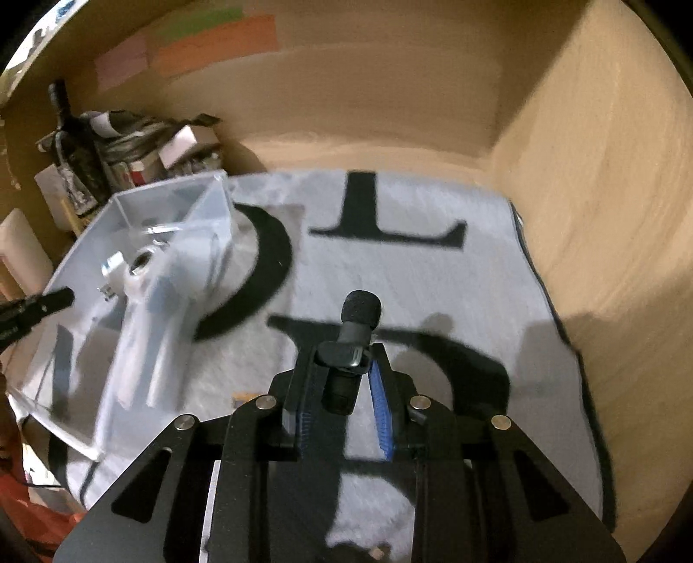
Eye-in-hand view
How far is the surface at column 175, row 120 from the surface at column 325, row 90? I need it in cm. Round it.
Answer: 26
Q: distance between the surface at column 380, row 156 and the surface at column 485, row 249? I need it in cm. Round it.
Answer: 22
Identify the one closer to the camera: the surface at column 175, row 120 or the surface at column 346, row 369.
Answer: surface at column 346, row 369
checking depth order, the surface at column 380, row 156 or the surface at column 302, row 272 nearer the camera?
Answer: surface at column 302, row 272
